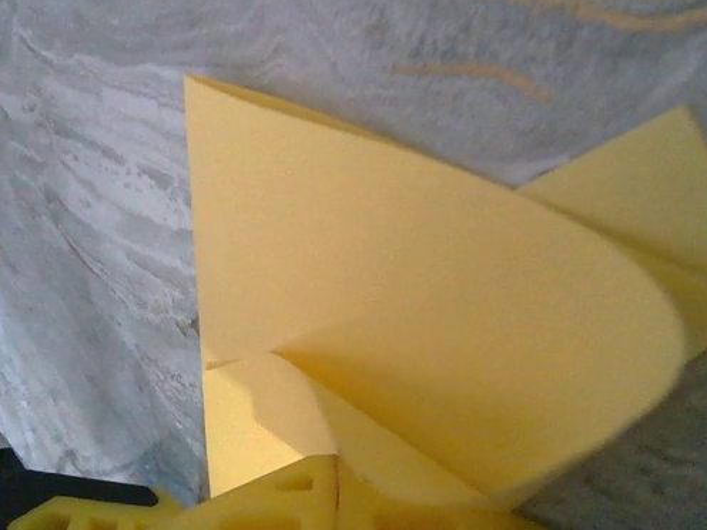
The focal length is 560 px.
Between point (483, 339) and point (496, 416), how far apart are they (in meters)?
0.010

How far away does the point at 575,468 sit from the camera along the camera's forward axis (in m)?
0.062

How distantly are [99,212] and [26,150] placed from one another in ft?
0.162

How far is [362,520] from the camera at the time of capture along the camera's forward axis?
68mm

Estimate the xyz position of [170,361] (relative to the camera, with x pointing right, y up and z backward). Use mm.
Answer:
(-46, -24, -136)

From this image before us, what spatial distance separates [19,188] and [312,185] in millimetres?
154

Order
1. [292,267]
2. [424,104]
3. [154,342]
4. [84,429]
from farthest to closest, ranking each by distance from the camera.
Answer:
[84,429] > [154,342] > [292,267] > [424,104]

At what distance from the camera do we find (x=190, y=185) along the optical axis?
4.05 inches

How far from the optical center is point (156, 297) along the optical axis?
0.429ft

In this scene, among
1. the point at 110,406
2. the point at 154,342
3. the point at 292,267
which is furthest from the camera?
the point at 110,406

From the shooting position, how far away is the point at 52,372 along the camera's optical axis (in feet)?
0.780

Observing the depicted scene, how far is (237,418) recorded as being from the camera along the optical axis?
11.3 cm

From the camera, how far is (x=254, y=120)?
82 mm

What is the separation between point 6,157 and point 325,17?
16.5 cm

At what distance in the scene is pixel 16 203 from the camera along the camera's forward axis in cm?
19.3

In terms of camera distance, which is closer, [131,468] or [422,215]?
[422,215]

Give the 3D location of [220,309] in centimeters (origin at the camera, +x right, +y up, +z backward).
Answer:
(-2.6, -0.9, -10.7)

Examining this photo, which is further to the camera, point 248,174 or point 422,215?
point 248,174

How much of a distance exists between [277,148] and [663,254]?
0.052m

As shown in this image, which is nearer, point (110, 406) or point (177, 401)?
point (177, 401)

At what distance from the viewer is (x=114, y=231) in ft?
0.447

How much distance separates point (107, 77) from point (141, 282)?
1.88 inches

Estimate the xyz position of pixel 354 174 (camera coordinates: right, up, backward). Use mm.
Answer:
(0, 12, -72)
